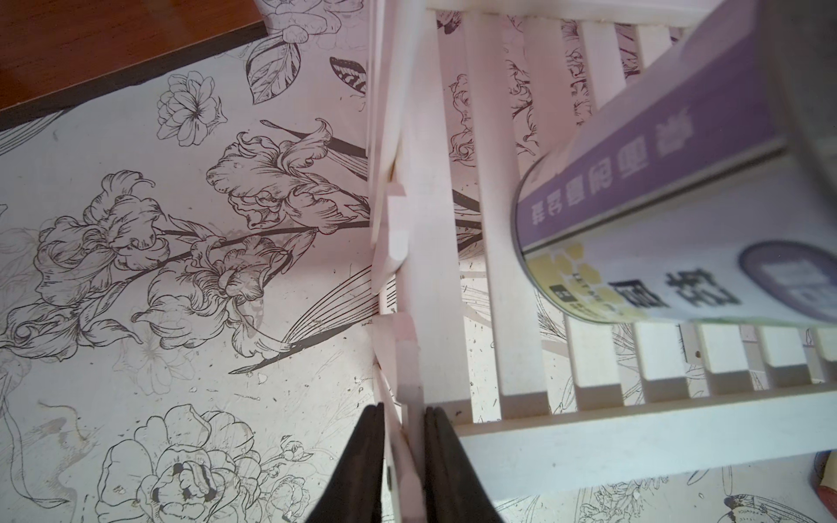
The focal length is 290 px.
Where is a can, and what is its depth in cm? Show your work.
Pixel: (675, 220)
Edges: (674, 45), (674, 321)
Size in the image = 321 − 45 = 276 px
Actual size ≈ 6.0 cm
Distance = focal length × actual size ÷ size in the image = 290 × 6.0 ÷ 276 = 6.3 cm
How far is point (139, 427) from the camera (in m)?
0.206
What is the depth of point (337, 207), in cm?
24.8
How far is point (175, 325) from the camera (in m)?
0.218
